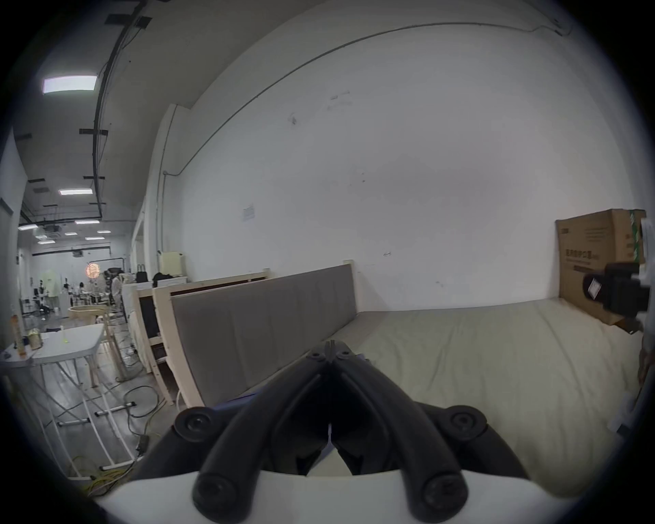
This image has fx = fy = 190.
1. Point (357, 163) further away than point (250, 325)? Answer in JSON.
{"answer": true}
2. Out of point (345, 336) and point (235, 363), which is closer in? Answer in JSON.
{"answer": "point (235, 363)"}
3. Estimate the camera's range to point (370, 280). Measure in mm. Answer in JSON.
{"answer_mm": 1355}
